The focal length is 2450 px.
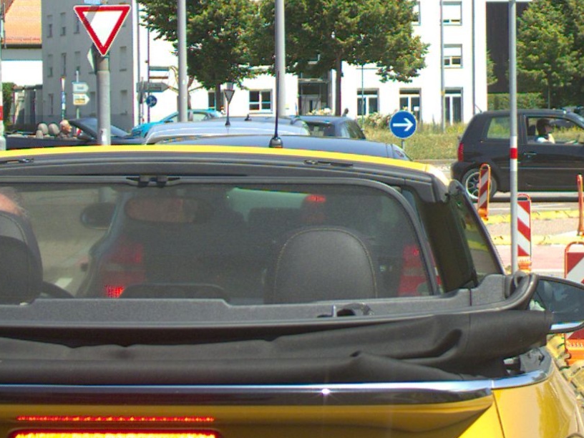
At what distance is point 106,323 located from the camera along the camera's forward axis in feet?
15.1

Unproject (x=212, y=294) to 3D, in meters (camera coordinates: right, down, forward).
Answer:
(-0.15, 0.14, 4.65)

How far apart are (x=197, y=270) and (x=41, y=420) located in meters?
1.13

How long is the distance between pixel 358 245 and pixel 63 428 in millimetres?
1271

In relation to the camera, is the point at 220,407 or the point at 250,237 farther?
the point at 250,237

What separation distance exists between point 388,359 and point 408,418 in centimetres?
9

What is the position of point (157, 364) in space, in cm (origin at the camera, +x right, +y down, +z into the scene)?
(-21, 22, 377)

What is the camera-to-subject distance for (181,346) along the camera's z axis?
12.5 feet

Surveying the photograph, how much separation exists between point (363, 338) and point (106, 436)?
1301 millimetres

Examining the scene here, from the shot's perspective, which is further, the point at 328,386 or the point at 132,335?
the point at 132,335

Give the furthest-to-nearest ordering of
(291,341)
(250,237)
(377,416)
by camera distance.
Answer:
(250,237) > (291,341) > (377,416)

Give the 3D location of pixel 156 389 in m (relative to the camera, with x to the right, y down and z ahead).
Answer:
(-0.20, 0.26, 3.69)

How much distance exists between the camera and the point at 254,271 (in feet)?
15.3

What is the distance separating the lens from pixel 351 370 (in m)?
3.75

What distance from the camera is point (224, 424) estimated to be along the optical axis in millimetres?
3610

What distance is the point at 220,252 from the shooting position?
183 inches

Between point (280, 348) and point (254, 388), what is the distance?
0.17 meters

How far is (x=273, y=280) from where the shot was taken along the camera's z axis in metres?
4.65

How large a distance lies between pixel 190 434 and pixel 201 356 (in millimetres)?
502

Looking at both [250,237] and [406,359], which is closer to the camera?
[406,359]

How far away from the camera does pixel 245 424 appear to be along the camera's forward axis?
11.9ft

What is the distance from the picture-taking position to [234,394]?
3709mm

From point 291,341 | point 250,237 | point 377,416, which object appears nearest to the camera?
point 377,416
